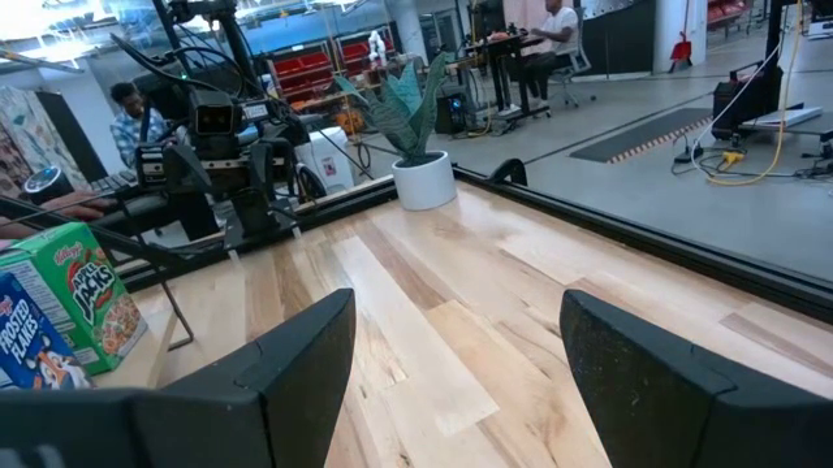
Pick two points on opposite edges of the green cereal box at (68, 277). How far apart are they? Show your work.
Actual size ≈ 13.0 cm
Edge pixels: (32, 236), (131, 349)
Size in pixels = √((131 − 32)² + (349 − 236)²) = 150 px
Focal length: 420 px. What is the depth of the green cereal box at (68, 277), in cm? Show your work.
Depth = focal length × actual size / size in pixels = 420 × 13.0 / 150 = 36.4 cm
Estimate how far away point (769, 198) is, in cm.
232.1
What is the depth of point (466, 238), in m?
0.563
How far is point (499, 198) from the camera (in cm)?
66.5
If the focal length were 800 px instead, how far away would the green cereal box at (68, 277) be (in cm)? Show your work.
Depth = focal length × actual size / size in pixels = 800 × 13.0 / 150 = 69.3 cm
